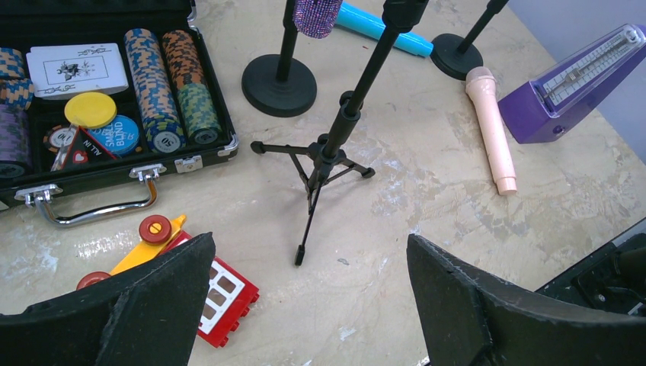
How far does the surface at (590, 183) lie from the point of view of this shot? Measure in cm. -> ~57.6 cm
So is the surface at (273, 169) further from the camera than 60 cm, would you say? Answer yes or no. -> no
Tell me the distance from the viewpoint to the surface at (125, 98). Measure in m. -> ~0.397 m
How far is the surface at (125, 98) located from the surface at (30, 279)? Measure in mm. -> ~217 mm
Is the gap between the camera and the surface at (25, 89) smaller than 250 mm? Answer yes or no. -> no
